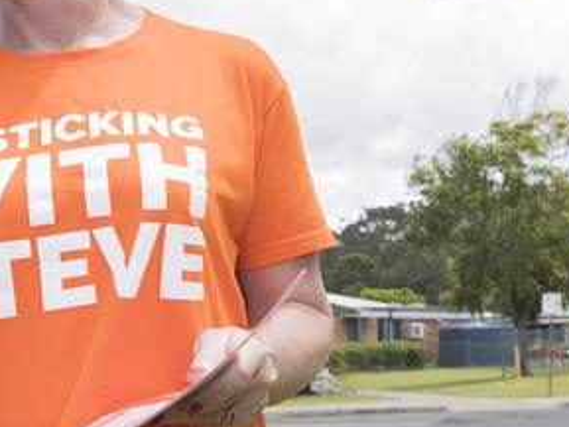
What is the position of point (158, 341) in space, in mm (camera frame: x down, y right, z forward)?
(169, -167, 1408)

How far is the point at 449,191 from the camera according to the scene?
1476 inches

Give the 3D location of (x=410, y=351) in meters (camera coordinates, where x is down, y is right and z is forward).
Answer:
(6.12, 5.55, 48.29)

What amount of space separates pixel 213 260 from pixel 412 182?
37043 millimetres

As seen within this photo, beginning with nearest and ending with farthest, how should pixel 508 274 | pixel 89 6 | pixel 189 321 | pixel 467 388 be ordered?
pixel 189 321, pixel 89 6, pixel 467 388, pixel 508 274

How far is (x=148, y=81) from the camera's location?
5.17 ft

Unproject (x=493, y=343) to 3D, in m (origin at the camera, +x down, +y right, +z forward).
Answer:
(5.81, 9.29, 49.00)

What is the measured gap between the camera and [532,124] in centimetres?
3782

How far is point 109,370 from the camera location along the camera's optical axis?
1.38 metres

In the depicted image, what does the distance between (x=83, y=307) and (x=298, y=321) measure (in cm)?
32

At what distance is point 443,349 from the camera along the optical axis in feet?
167

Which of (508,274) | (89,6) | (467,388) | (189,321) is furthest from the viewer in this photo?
(508,274)

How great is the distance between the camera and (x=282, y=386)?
1.44 metres

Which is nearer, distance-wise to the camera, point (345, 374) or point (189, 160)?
point (189, 160)

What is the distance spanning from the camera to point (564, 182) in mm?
37488

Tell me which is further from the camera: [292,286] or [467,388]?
[467,388]

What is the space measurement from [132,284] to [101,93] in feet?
1.02

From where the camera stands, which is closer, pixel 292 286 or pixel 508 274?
pixel 292 286

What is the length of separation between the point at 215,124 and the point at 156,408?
0.49 m

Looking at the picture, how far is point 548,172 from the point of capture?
37.3 metres

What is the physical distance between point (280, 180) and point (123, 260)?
1.03 ft

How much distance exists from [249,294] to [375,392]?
90.4ft

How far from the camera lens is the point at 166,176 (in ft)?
4.76
